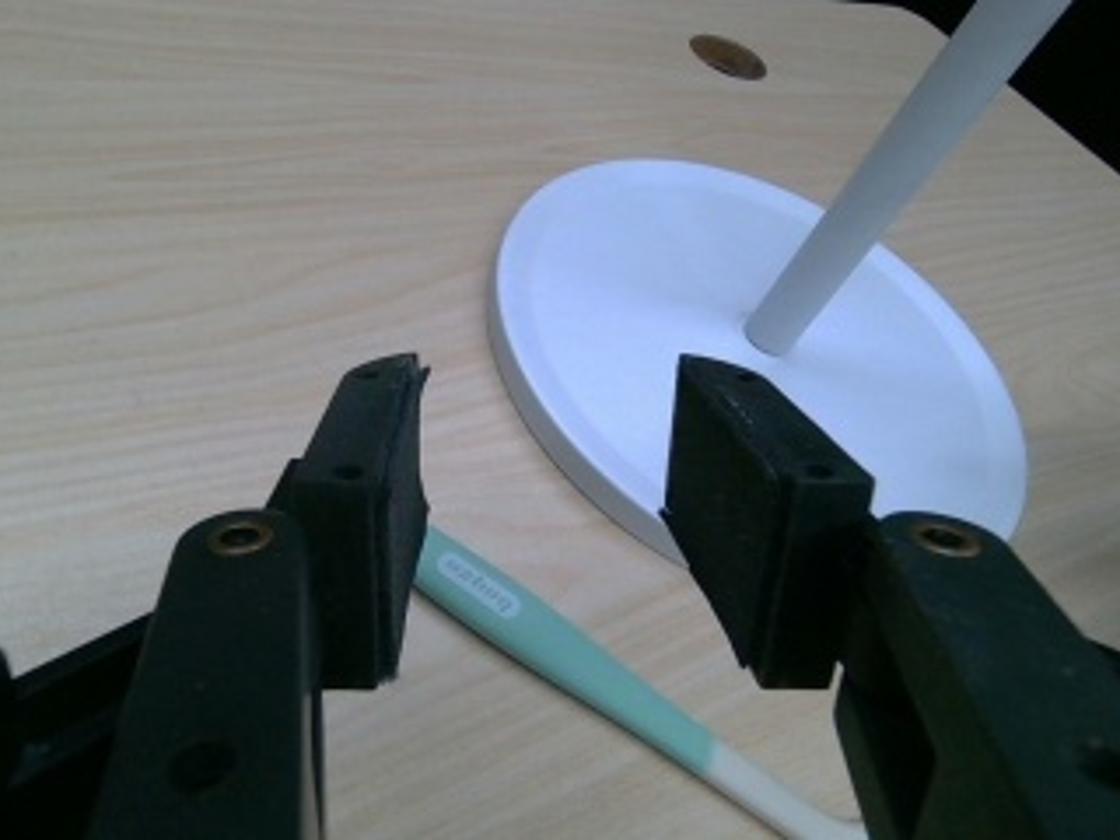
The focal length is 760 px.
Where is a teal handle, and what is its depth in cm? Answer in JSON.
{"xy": [488, 603], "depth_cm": 19.6}
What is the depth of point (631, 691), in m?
0.19
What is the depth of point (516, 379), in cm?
24.5
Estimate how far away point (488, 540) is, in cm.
21.6
